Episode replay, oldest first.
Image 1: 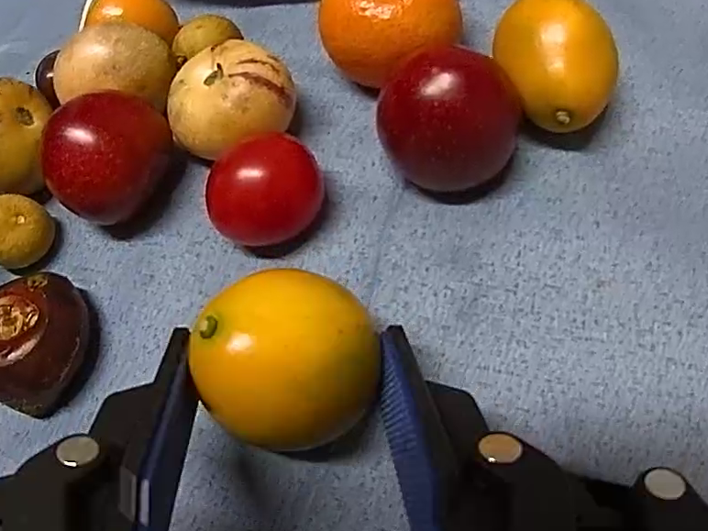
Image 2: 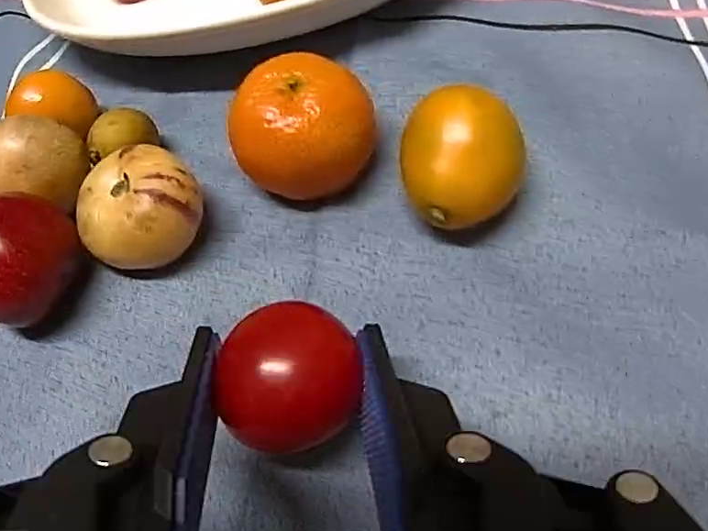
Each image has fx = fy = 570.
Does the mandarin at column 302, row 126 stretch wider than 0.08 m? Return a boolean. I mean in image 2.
false
